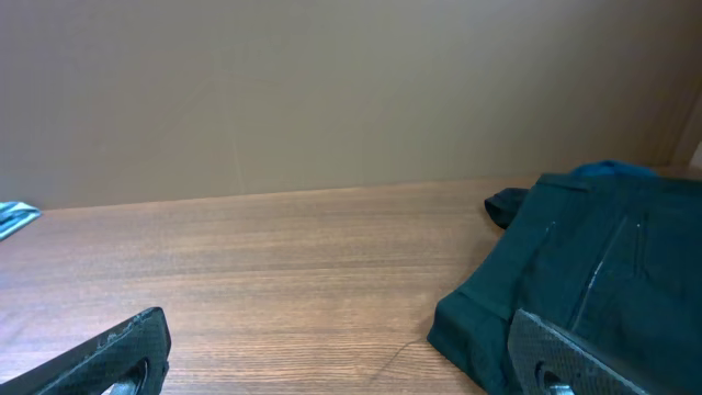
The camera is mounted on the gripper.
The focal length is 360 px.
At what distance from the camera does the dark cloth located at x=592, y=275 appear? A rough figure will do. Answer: Seen from the camera, the dark cloth located at x=592, y=275 lies at a depth of 272 mm.
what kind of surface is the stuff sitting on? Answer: a brown wood-grain surface
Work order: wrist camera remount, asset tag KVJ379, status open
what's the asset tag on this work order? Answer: The asset tag is KVJ379.
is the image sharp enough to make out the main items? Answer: Yes, it's reasonably sharp, with the main items easy to make out.
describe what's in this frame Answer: A dark garment-like cloth lies at the right, a bit of light blue striped material shows at the left edge, and two dark gripper fingers reach in from the bottom.
